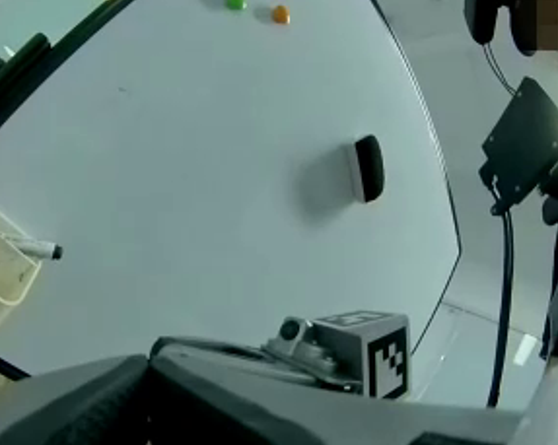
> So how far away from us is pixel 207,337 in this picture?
About 15.5in.
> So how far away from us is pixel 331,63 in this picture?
About 18.8in.
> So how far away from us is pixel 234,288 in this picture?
About 16.2in.
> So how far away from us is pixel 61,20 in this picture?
About 27.5in.
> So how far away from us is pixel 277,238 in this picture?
About 17.6in.
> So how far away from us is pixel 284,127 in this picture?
About 16.7in.
